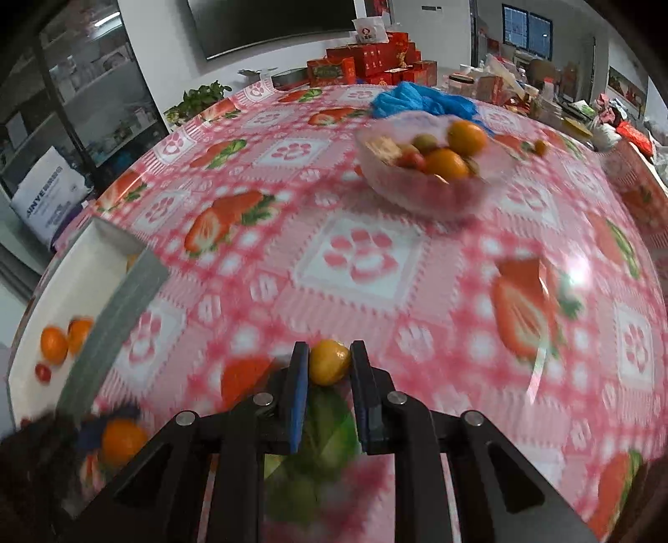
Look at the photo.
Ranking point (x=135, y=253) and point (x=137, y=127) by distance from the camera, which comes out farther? point (x=137, y=127)
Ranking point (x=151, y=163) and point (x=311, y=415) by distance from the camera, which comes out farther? point (x=151, y=163)
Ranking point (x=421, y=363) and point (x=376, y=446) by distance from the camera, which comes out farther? point (x=421, y=363)
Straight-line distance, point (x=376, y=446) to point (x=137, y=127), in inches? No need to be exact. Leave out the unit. 63
